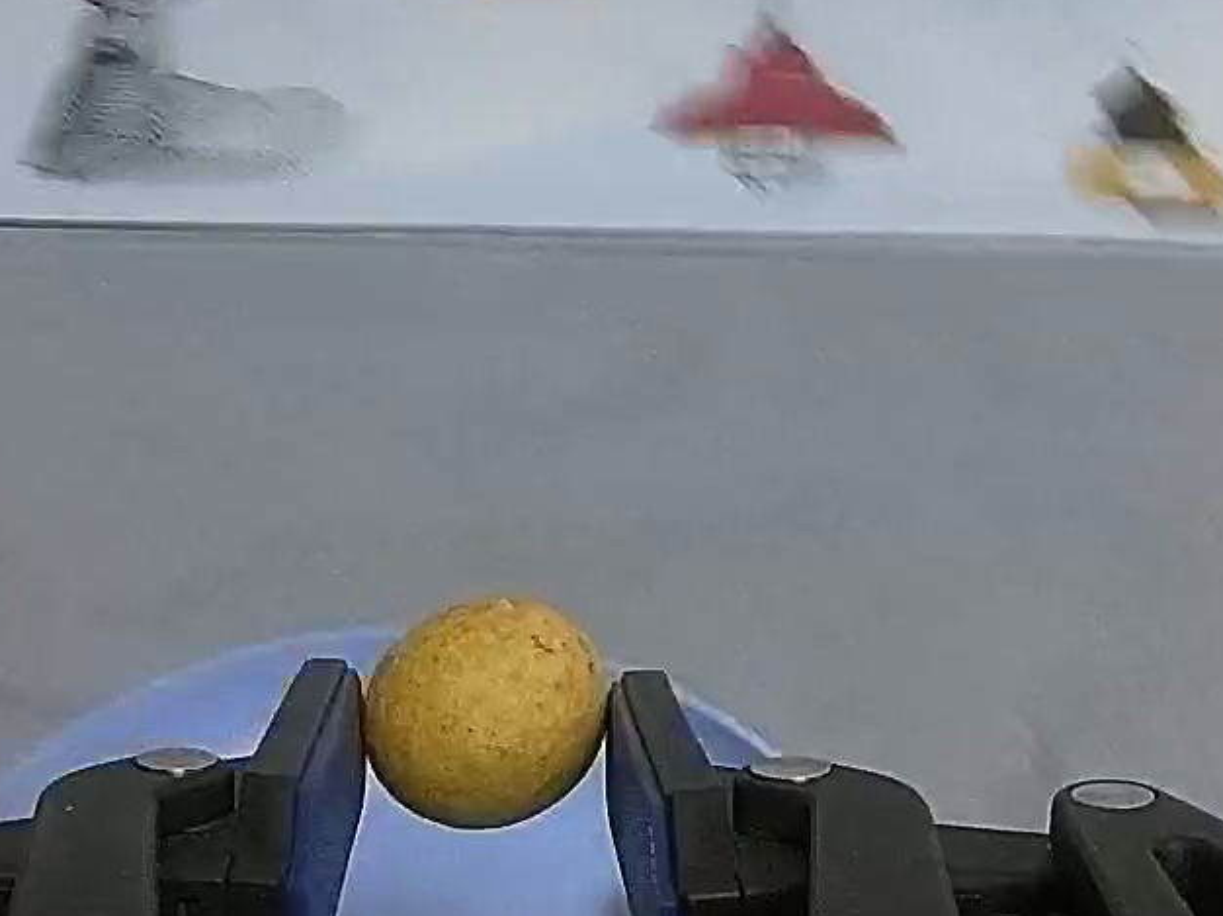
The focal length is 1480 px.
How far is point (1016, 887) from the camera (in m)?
0.09
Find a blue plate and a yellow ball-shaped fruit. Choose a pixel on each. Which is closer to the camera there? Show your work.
Blue plate: at (190, 713), depth ≈ 31.1 cm
Yellow ball-shaped fruit: at (487, 707), depth ≈ 13.6 cm
Comparison: 13.6 < 31.1
Answer: yellow ball-shaped fruit
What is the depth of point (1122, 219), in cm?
46.2
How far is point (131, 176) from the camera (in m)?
0.52
